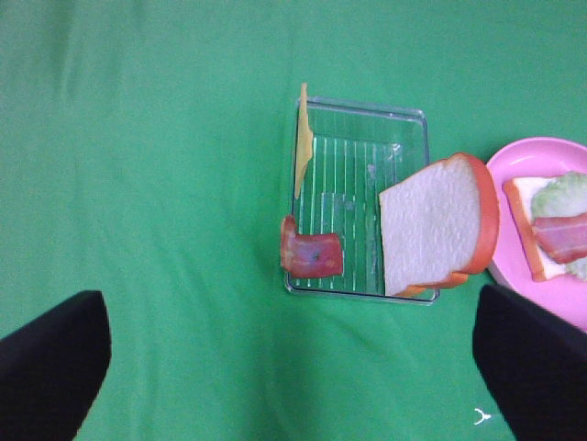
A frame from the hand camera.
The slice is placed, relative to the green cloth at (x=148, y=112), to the right in this shot.
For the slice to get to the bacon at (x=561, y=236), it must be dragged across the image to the right.
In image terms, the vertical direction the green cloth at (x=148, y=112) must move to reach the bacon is down.
